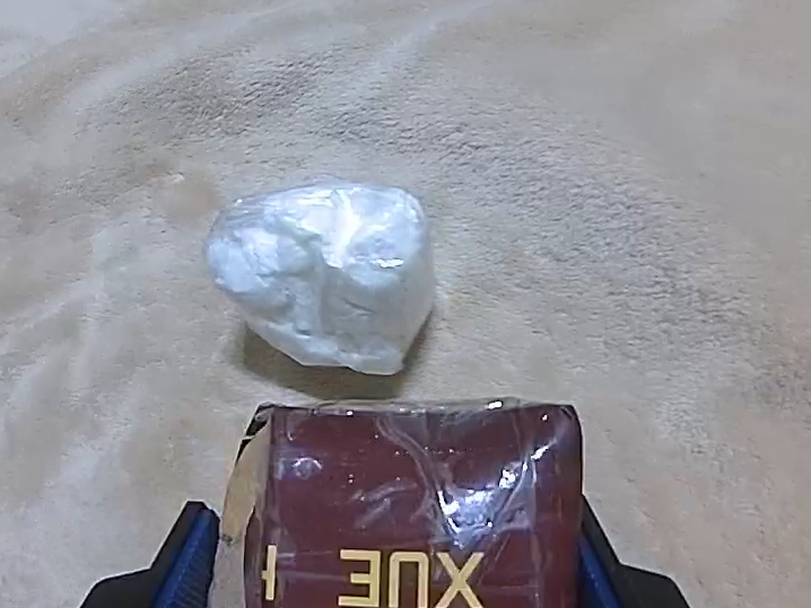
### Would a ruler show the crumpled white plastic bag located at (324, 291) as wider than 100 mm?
No

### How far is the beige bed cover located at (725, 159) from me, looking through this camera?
The depth is 20.0 cm.

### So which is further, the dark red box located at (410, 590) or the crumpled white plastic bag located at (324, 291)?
The crumpled white plastic bag, it's more distant.

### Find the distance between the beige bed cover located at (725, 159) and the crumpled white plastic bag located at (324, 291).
Roughly 13.8 cm in a straight line.

